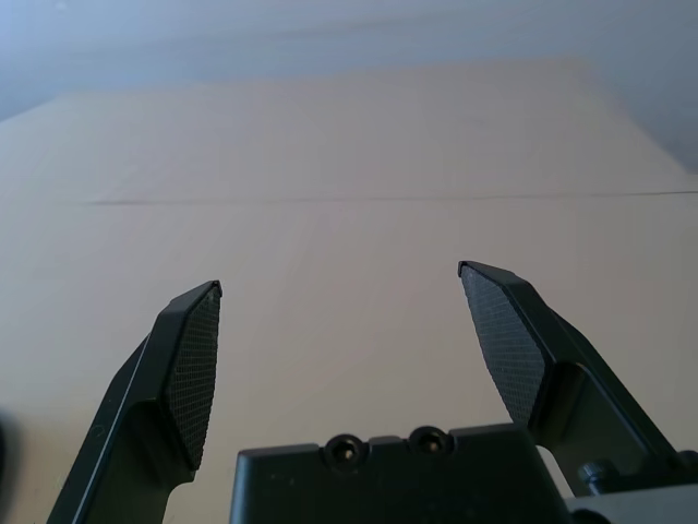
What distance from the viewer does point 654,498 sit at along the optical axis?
5.8 cm

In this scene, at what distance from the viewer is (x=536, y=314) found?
0.095 meters

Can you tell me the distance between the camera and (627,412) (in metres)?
0.071

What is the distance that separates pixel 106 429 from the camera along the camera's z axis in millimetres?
73

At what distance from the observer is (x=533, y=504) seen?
0.055 m

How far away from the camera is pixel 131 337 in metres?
0.312

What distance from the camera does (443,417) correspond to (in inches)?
9.13

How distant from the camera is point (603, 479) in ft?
0.215

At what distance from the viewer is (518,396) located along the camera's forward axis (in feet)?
0.318
